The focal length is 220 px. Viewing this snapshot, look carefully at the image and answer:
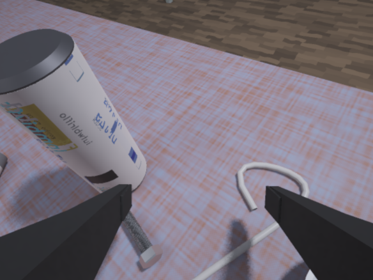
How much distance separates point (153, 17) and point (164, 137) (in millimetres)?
1932

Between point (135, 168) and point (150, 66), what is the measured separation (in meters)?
0.186

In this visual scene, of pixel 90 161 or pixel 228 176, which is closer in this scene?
pixel 90 161

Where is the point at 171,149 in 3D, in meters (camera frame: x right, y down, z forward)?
(-0.016, 0.010, 0.225)

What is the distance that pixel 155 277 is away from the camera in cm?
16.0

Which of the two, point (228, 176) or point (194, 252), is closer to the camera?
point (194, 252)

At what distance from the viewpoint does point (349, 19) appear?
1384 mm

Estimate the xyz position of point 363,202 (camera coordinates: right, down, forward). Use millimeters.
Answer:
(136, 48, 167)

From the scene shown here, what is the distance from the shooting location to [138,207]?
194 mm

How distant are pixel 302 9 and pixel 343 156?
70.21 inches

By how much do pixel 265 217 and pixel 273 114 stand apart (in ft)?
0.361

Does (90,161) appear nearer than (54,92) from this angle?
No

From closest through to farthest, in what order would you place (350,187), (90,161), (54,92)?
(54,92) → (90,161) → (350,187)

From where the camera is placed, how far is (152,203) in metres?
0.194

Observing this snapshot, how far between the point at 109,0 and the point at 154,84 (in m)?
2.500

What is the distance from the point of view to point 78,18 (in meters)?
0.469

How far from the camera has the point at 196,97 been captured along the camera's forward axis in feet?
0.871

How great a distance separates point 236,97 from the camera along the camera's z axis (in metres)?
0.254

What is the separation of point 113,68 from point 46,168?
0.174 meters

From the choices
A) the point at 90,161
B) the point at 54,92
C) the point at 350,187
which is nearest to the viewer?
the point at 54,92

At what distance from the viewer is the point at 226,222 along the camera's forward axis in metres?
0.175

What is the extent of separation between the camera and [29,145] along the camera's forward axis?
0.263m

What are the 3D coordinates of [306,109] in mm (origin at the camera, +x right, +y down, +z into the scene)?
(126, -32, 228)
